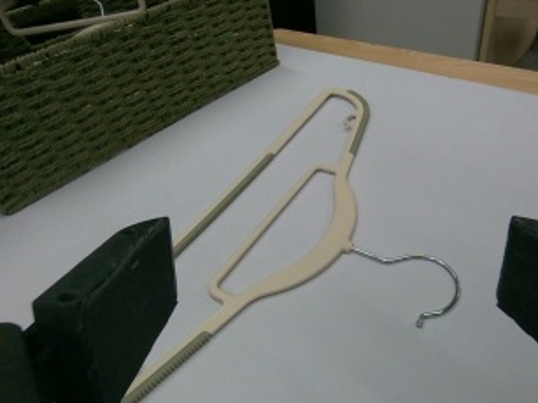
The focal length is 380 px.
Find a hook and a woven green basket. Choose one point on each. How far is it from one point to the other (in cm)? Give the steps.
Hook: pixel (386, 260), depth ≈ 25.8 cm
Woven green basket: pixel (35, 118), depth ≈ 34.6 cm
Gap in the image plane ≈ 32.3 cm
Depth gap = 34.6 - 25.8 = 8.8 cm
Total distance = √(gap in the image plane² + depth gap²) = √(32.3² + 8.8²) = 33.5 cm
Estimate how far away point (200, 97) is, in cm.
45.8
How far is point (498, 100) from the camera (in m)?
0.382
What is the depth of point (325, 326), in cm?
23.2
